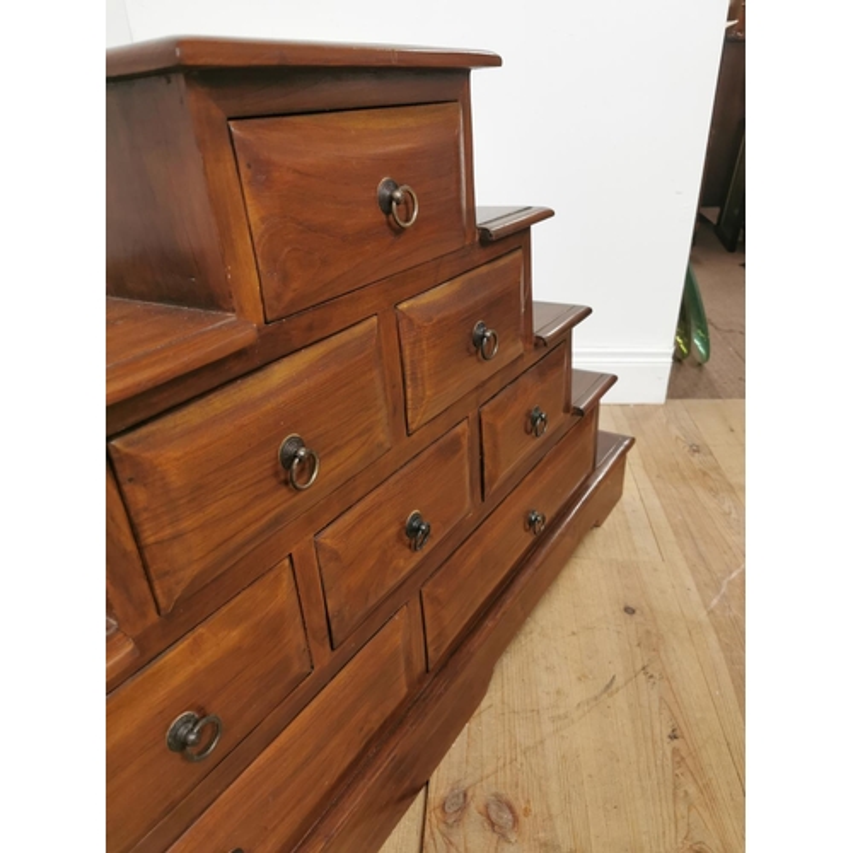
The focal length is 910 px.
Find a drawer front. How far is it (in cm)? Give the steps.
Position in the image: (241, 464)
Opposite edges: (139, 539), (381, 362)
Size in the image = √((381 - 139)² + (539 - 362)²) = 300 px
Actual size ≈ 28.0 cm
Distance from the camera = focal length × actual size / size in the image = 910 × 28.0 / 300 = 84.9 cm
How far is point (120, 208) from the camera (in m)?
0.849
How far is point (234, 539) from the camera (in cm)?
85.4
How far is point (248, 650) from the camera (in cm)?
89.9
